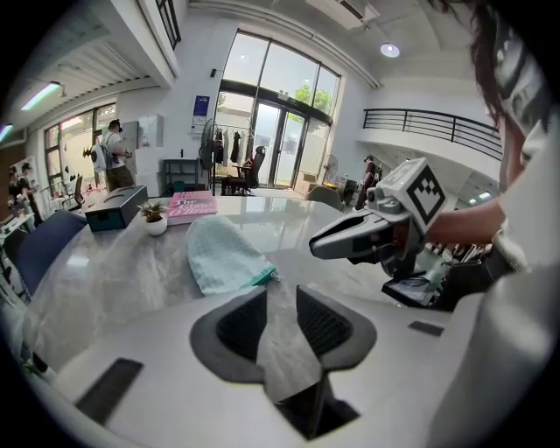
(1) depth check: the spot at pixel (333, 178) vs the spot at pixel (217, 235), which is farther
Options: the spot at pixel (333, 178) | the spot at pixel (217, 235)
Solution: the spot at pixel (333, 178)
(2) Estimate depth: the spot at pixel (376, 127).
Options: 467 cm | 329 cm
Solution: 329 cm
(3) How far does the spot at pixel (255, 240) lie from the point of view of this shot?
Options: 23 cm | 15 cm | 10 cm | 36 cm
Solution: 36 cm
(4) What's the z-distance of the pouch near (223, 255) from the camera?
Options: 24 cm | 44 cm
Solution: 24 cm
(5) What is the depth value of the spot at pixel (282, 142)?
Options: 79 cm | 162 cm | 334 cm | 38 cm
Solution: 334 cm
